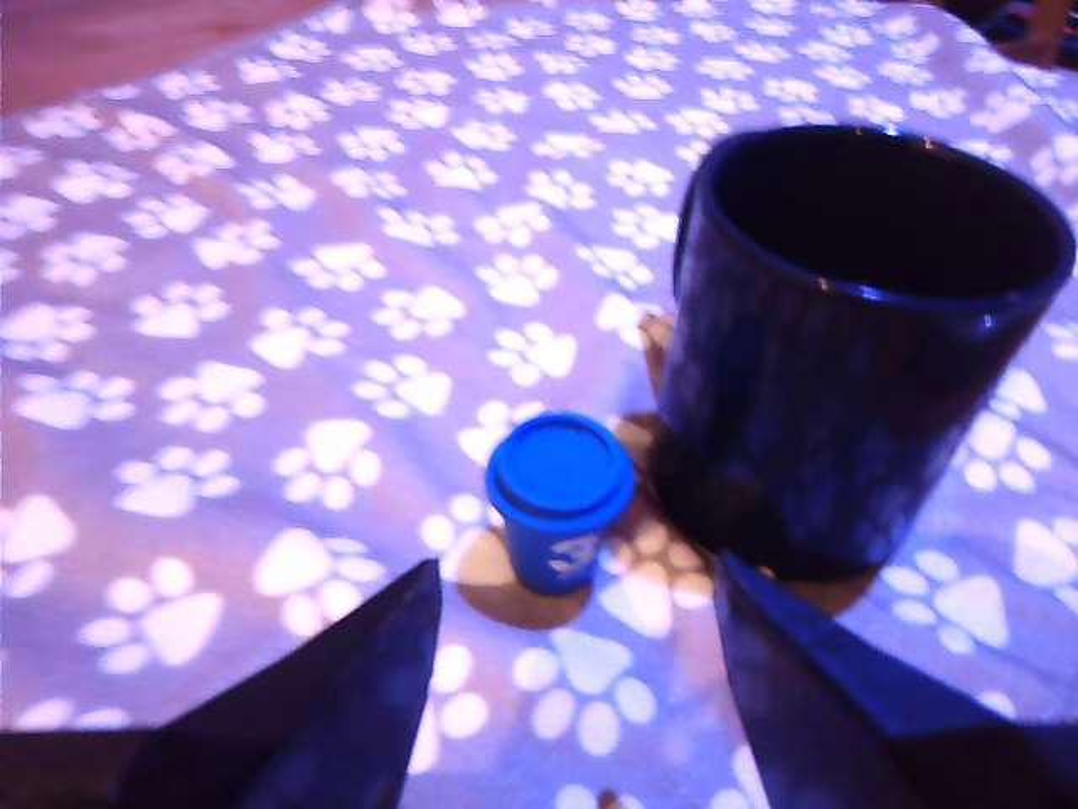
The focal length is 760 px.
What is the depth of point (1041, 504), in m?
0.23
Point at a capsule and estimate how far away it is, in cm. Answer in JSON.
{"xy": [560, 499], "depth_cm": 17.3}
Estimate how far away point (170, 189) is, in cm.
34.2
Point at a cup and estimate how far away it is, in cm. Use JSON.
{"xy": [851, 354], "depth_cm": 15.7}
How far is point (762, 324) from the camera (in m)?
0.17
